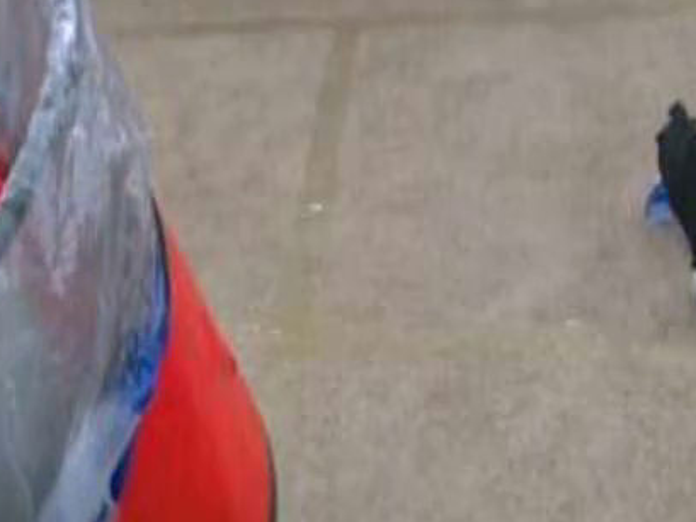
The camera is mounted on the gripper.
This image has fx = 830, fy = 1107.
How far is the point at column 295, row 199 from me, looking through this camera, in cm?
98.1 cm
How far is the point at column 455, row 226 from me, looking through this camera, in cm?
92.0 cm
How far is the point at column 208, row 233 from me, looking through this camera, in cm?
94.4 cm
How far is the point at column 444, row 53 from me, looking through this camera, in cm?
122.7 cm
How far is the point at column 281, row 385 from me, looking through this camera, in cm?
77.1 cm
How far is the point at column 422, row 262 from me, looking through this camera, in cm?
88.1 cm
